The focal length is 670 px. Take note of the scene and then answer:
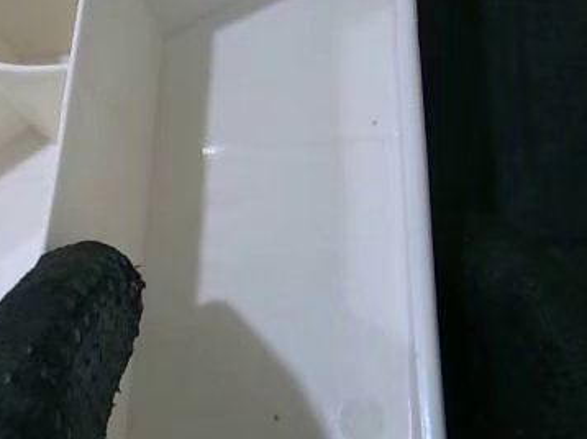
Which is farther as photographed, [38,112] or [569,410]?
[38,112]

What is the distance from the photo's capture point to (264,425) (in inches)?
4.13

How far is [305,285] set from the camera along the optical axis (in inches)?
4.57

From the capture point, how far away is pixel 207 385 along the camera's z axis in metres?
0.111

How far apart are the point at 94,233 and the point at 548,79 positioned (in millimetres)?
90

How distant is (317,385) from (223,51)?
0.253 feet

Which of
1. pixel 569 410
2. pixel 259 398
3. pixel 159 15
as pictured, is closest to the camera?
pixel 569 410

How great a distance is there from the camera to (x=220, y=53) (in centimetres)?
14.6

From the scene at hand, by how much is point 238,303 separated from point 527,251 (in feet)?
0.169

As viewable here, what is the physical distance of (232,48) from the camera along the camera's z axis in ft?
0.478

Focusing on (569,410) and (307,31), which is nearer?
(569,410)

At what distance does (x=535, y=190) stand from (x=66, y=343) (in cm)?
8.9

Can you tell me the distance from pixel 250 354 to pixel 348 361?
0.055 feet

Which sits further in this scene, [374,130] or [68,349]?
[374,130]

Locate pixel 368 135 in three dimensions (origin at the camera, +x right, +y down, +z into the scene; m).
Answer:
(0.014, -0.016, 0.127)

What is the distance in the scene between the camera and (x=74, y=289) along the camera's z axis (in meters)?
0.080

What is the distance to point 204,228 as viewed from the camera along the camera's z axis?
12.8cm

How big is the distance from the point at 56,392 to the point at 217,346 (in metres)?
0.050

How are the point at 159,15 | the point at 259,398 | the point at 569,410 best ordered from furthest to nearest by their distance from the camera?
the point at 159,15, the point at 259,398, the point at 569,410

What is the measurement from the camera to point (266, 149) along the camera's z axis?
0.133m

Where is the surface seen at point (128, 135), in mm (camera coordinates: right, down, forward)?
(-33, -17, 132)

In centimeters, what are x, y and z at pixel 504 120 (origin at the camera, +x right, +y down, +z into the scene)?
(4.1, -1.9, 13.4)

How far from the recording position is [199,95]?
0.143 m
